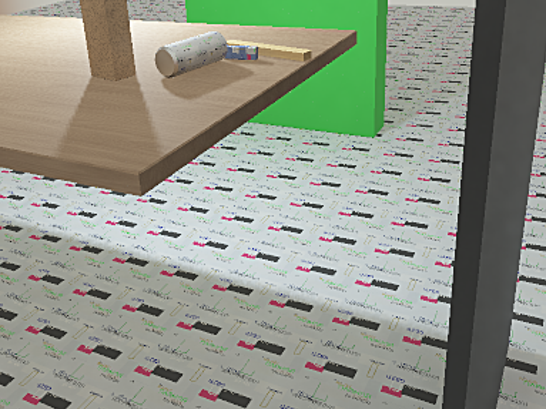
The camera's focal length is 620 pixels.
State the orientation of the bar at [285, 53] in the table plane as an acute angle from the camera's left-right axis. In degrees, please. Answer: 38°
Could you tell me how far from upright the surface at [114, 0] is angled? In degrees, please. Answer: 0°
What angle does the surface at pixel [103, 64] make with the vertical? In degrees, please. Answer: 0°
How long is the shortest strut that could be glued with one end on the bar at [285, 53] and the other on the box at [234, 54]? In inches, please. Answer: 1 inch
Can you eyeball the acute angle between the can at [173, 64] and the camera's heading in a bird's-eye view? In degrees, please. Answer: 37°
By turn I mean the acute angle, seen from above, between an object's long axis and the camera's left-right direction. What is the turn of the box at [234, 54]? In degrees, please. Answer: 20°
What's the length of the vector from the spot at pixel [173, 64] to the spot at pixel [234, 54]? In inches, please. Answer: 6 inches
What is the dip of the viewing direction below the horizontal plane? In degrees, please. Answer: 28°
